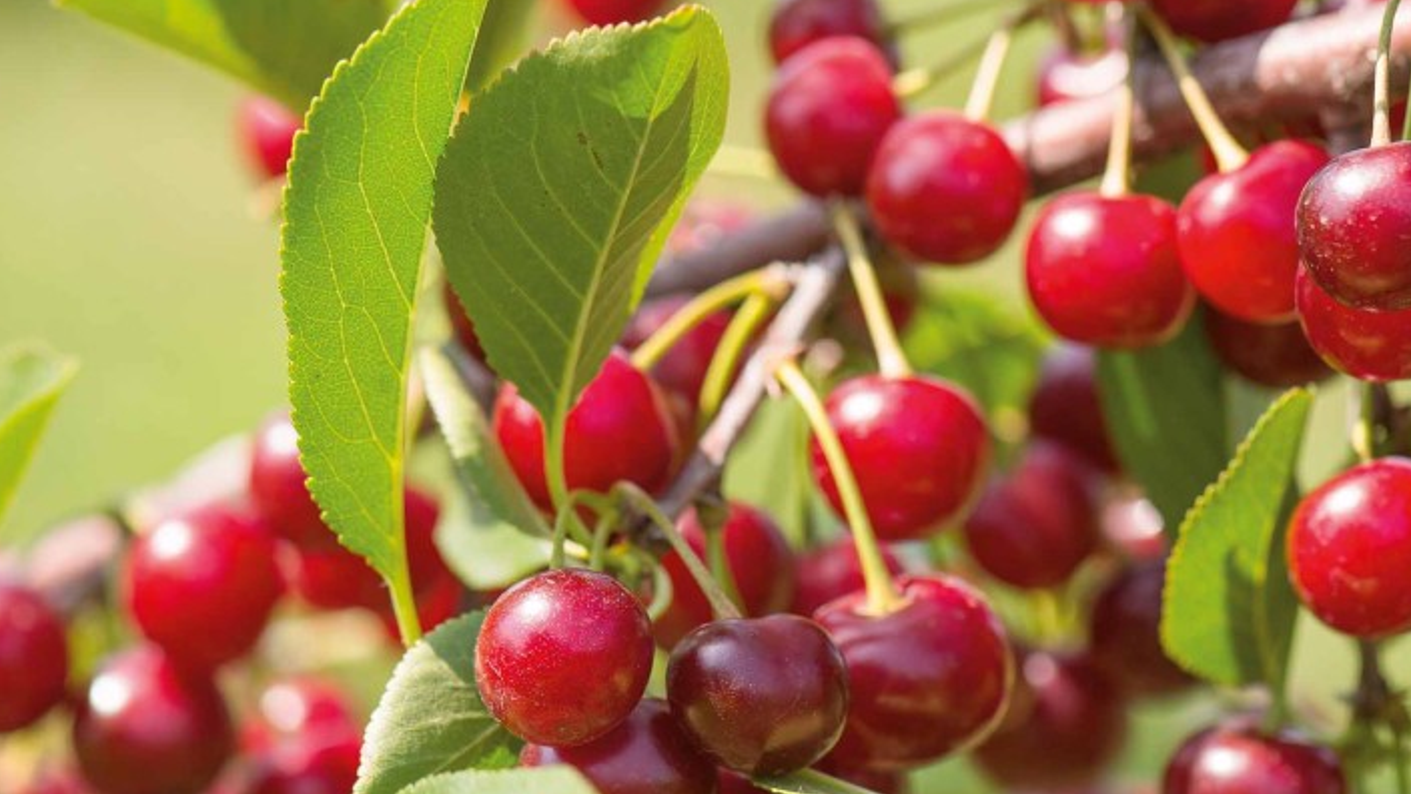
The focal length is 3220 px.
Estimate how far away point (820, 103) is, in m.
0.364
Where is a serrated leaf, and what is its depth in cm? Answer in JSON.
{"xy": [377, 241], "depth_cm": 29.0}
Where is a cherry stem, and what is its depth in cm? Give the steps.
Pixel: (844, 490)
Edges: (792, 359), (890, 612)
Apparent size = sqrt((890 - 792)**2 + (612 - 359)**2) = 271 px
Physical size ~ 2.7 cm
Depth = focal length * physical size / apparent size = 3220 * 2.7 / 271 = 32.1 cm
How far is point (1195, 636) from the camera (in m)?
0.337
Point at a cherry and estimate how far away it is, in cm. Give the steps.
Pixel: (918, 672)
Edges: (880, 766), (959, 580)
Apparent size = sqrt((959 - 880)**2 + (766 - 580)**2) = 202 px
Physical size ~ 1.9 cm
Depth = focal length * physical size / apparent size = 3220 * 1.9 / 202 = 30.3 cm
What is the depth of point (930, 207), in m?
0.349
